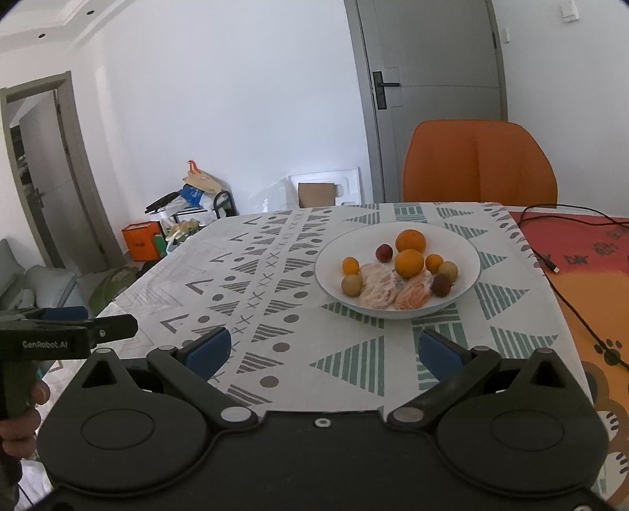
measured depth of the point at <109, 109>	186.8 centimeters.
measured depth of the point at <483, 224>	46.5 centimeters.
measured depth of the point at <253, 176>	195.6 centimeters.
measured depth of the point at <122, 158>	209.9 centimeters.
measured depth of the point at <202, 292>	42.6 centimeters.
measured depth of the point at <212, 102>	173.0 centimeters.
